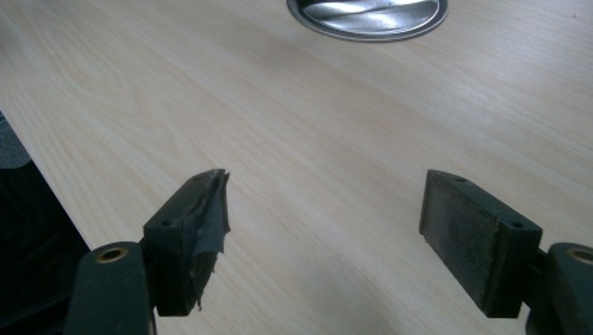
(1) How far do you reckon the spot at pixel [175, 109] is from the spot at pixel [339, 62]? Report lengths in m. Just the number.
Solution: 0.124
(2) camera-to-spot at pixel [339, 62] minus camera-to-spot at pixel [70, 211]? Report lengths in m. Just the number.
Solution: 0.070
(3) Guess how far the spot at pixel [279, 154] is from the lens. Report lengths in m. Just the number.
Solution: 0.179
